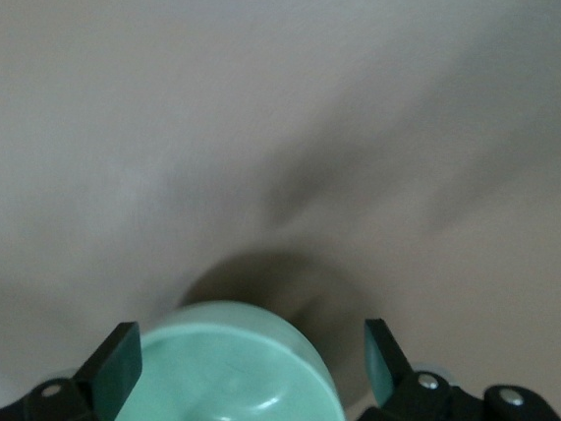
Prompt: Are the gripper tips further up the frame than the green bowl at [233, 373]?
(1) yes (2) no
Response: (1) yes

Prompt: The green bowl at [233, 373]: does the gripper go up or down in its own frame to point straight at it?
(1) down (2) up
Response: (1) down

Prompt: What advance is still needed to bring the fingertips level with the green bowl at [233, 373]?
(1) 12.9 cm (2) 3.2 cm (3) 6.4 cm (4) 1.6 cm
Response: (3) 6.4 cm

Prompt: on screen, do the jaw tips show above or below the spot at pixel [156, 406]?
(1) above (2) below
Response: (1) above

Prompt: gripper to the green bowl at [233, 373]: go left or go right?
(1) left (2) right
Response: (1) left

